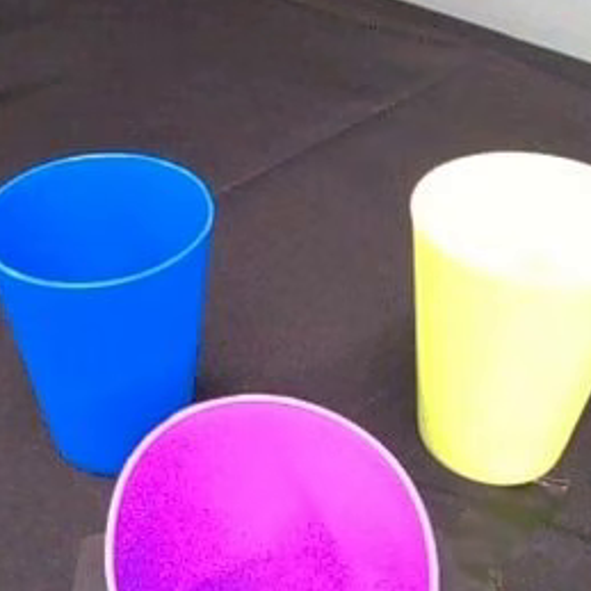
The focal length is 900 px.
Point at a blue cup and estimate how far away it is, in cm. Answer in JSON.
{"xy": [96, 238], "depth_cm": 27.8}
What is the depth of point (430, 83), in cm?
47.7
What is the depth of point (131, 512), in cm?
16.9
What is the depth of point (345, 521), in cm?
17.8
